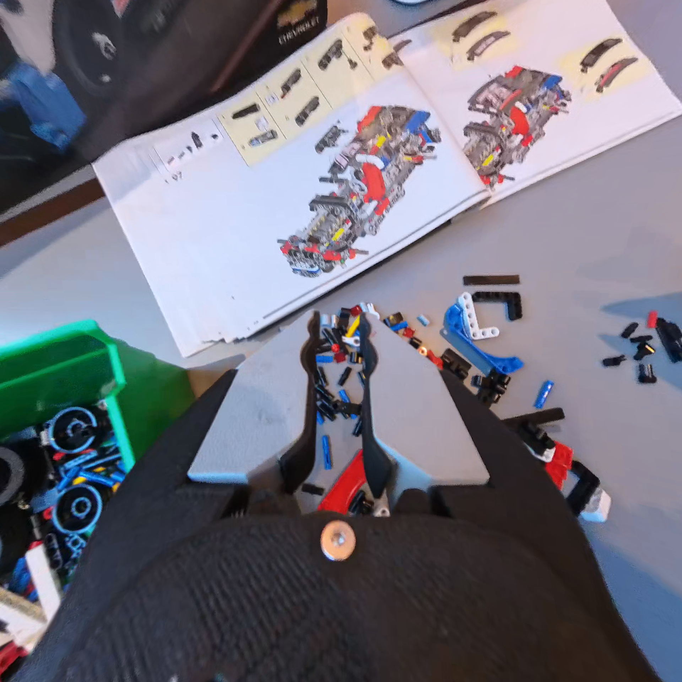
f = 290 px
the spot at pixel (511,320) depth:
24.0 cm.
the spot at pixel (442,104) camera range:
26.4 cm.
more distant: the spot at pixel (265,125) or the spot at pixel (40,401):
The spot at pixel (265,125).
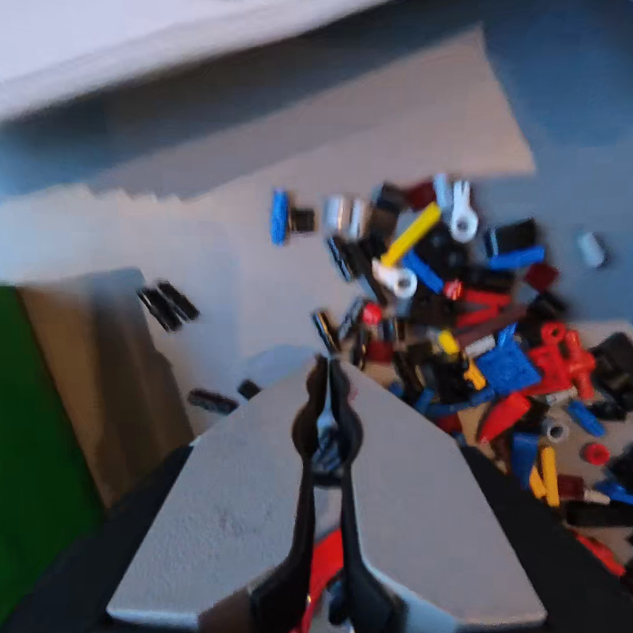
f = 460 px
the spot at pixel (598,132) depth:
15.0 cm.
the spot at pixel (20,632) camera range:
5.6 cm.
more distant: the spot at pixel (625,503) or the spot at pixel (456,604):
The spot at pixel (625,503).
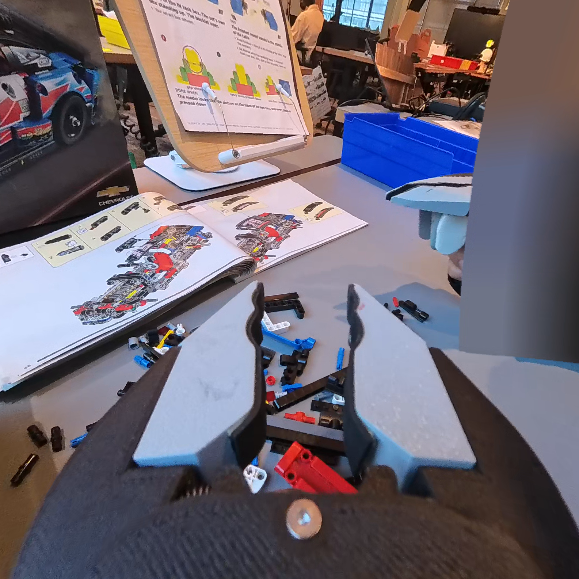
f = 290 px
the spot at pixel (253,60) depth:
51.1 cm.
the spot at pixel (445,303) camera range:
35.6 cm.
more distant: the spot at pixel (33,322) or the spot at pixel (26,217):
The spot at pixel (26,217).
